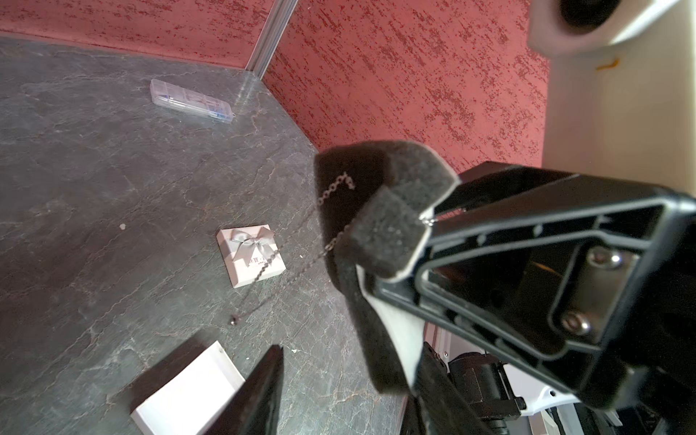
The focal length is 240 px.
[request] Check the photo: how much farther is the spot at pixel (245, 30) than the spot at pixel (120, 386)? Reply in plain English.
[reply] Around 0.368m deeper.
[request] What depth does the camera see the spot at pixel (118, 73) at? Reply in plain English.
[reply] Looks like 0.380m.
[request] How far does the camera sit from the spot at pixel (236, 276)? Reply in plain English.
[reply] 0.312m from the camera.
